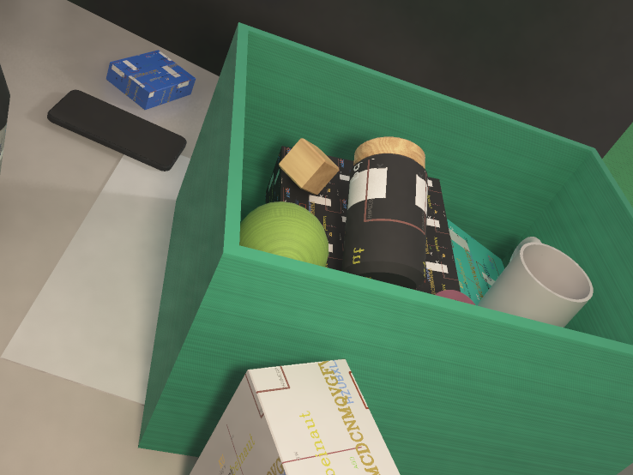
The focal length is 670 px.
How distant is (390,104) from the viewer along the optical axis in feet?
2.170

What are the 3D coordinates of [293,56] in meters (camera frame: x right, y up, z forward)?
(-0.021, 0.167, 0.621)

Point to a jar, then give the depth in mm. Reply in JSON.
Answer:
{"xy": [387, 213], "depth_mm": 493}

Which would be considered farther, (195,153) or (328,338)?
(195,153)

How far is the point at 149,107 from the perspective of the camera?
84.3 cm

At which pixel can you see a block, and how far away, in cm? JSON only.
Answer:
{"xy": [309, 166], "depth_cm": 55.3}

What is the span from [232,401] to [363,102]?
34.6 centimetres

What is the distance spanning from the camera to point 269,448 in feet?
1.253

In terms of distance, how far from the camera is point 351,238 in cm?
50.0

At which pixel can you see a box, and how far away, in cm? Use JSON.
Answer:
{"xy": [150, 79], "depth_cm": 84.4}

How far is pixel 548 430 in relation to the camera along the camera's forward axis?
1.756ft

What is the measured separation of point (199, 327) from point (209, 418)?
10.3 cm

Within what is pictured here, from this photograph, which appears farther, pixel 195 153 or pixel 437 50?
pixel 437 50

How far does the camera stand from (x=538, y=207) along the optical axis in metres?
0.764

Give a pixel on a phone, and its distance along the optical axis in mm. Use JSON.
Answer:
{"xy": [117, 129], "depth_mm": 773}

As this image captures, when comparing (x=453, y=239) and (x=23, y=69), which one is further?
(x=23, y=69)

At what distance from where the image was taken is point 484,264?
73.9 centimetres

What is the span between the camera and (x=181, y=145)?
2.624ft

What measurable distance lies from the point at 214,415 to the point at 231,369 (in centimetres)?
5.6

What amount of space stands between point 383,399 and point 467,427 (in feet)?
0.264

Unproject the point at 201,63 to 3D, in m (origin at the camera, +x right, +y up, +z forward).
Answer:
(-0.192, 0.291, 1.126)
